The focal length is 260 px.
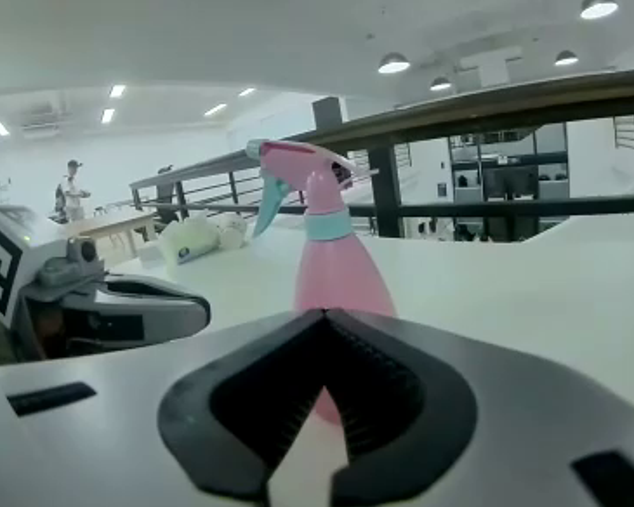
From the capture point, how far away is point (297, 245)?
0.619 metres

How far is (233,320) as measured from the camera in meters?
0.356

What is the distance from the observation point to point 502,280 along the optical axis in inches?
12.05

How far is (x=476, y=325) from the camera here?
0.251m

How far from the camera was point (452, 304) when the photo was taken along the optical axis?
29.5 centimetres

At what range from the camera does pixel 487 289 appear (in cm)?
30.0

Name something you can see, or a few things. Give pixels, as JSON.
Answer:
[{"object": "bottle", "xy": [336, 268]}]
